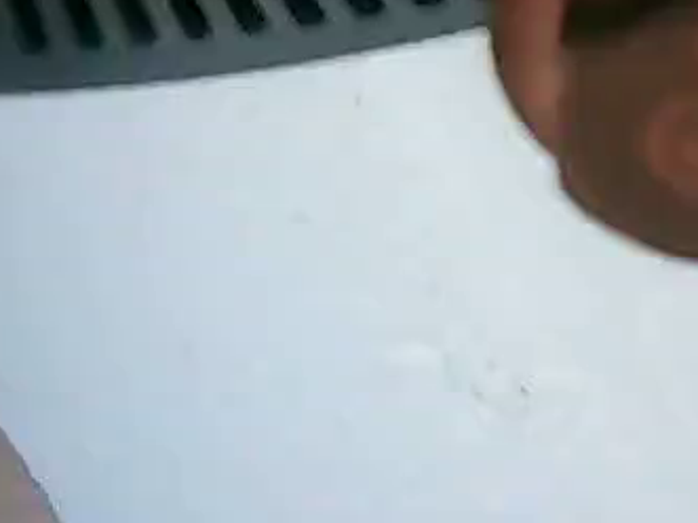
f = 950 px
The scene depth at pixel x=154, y=437 is 28 centimeters.
The scene depth at pixel x=36, y=410 is 28 centimeters.
The scene depth at pixel x=36, y=448 is 28 centimeters.
The scene depth at pixel x=72, y=424 is 28 centimeters.
